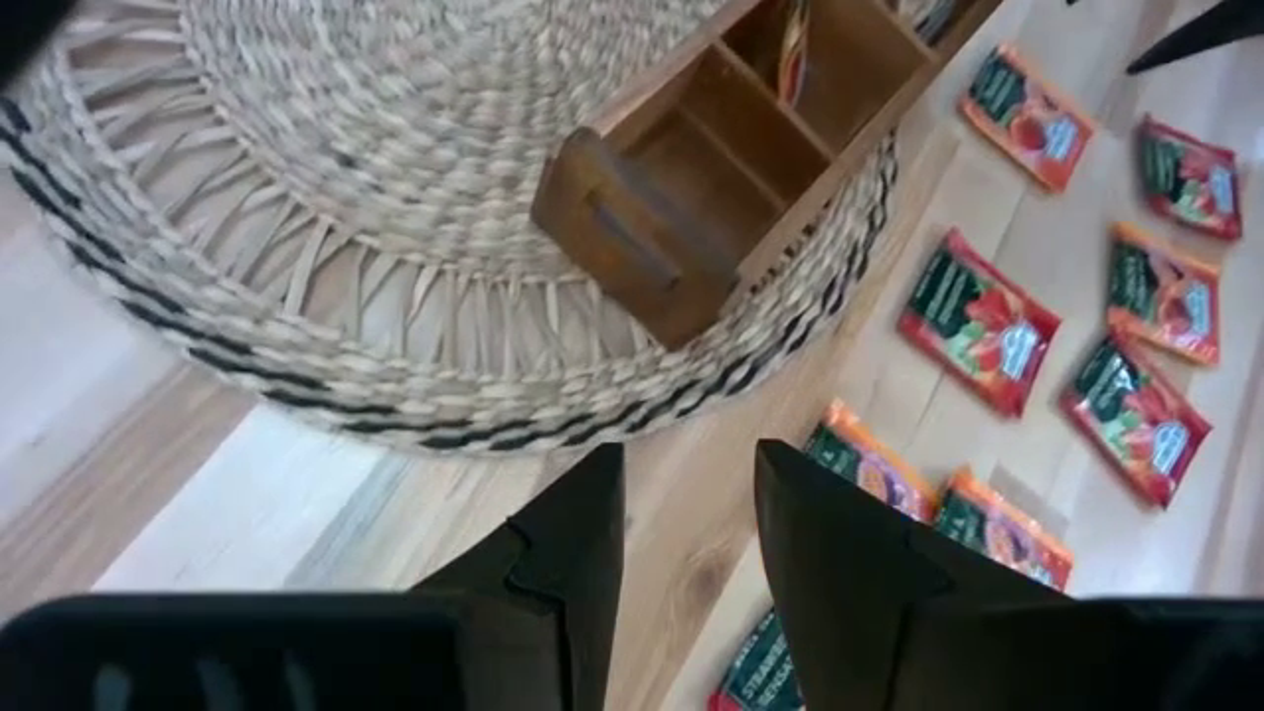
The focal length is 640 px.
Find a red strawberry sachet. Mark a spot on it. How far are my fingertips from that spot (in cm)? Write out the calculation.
Where the fingertips would meet: pixel (694, 473), depth ≈ 11.0 cm
Red strawberry sachet: pixel (972, 318), depth ≈ 30.2 cm
Forward = object depth - fingertip depth = 30.2 - 11.0 = 19.2 cm
Right of the fingertips ≈ 15.0 cm
Down from the fingertips ≈ -3.9 cm
Distance = sqrt(forward^2 + right^2 + down^2) = sqrt(19.2^2 + 15.0^2 + (-3.9)^2) = 24.7 cm
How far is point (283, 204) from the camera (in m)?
0.226
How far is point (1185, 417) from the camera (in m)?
0.327
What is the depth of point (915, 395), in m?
0.288
